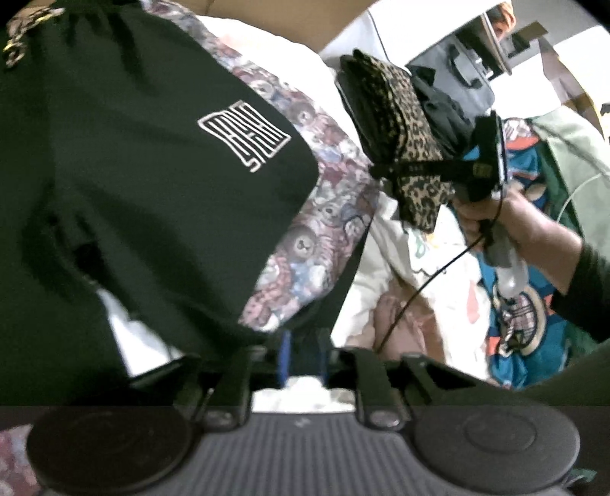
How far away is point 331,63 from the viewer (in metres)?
0.454

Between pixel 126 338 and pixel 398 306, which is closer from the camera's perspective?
pixel 126 338

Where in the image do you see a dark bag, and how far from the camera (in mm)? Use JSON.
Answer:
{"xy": [458, 69], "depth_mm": 585}

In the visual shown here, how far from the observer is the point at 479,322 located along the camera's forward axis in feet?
1.468

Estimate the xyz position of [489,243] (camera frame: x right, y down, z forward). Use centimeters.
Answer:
(21.8, -3.0, 27.9)

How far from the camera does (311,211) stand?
28.1 cm

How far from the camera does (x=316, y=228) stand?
10.97 inches

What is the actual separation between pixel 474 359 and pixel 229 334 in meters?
0.444

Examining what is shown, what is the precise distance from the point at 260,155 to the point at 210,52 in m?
0.168

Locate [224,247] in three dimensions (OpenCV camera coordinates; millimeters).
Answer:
(-59, -16, 207)

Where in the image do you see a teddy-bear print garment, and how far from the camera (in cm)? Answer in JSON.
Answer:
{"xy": [317, 229], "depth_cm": 27.8}

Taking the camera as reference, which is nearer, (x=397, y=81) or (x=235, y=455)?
(x=235, y=455)

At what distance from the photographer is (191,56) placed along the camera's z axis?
23.2cm

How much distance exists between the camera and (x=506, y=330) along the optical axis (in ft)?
1.514

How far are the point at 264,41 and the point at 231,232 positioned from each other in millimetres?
342

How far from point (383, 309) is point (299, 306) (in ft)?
0.387

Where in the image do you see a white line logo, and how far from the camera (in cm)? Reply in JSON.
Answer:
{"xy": [248, 135], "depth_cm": 24.9}

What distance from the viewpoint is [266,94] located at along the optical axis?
0.962ft

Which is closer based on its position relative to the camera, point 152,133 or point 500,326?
point 152,133

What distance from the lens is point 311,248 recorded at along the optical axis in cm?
26.9
